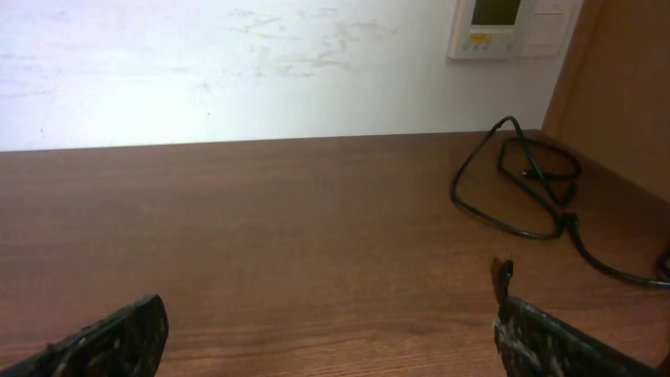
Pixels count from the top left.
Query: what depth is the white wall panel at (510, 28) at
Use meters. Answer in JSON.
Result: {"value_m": 0.582}
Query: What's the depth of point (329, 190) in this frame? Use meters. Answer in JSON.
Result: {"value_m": 0.479}
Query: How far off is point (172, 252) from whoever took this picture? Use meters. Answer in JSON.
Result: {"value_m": 0.362}
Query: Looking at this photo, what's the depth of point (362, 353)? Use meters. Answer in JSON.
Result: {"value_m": 0.269}
